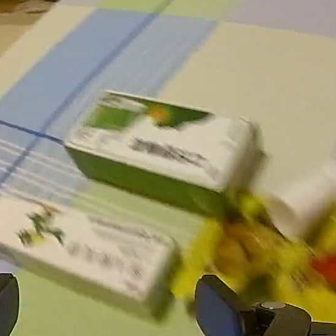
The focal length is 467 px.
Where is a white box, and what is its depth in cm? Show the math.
Location: (83, 253)
Edges: (65, 285), (92, 213)
Apparent size = √((92 - 65)² + (285 - 213)²) = 77 px
Physical size ≈ 4.3 cm
Distance from the camera = focal length × physical size / apparent size = 467 × 4.3 / 77 = 26.1 cm
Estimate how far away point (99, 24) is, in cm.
45.2
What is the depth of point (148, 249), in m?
0.239
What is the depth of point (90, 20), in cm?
46.5
